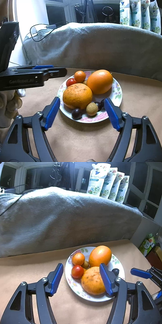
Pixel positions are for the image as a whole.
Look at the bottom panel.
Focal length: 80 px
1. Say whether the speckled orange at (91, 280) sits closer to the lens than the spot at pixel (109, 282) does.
no
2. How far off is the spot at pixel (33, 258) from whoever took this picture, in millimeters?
208
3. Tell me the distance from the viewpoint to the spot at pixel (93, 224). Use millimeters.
235
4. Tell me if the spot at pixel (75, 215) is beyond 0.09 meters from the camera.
yes
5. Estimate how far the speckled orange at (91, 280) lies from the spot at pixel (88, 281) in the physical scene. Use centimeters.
0.7
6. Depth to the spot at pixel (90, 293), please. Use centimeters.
14.4
